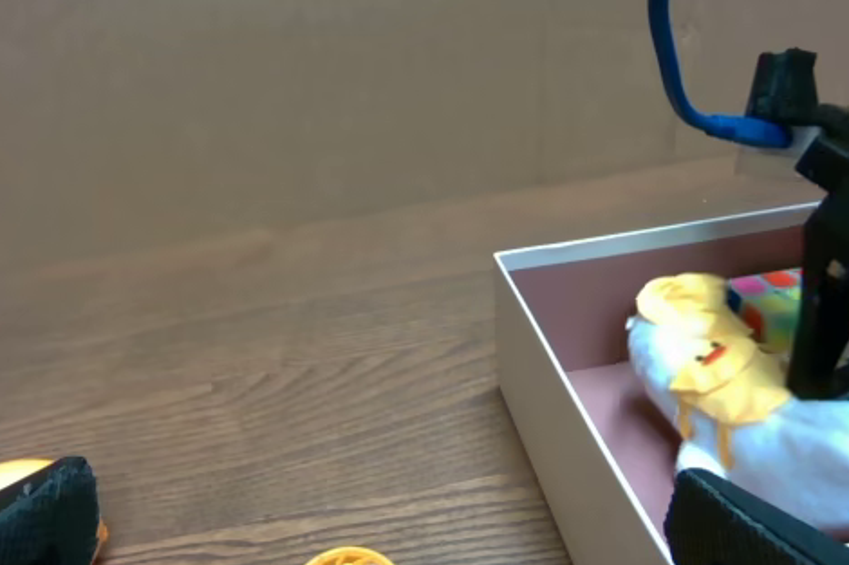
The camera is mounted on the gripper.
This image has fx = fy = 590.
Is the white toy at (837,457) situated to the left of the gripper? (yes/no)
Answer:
No
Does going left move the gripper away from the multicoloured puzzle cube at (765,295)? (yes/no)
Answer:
Yes
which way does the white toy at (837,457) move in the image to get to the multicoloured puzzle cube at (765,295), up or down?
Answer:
Up
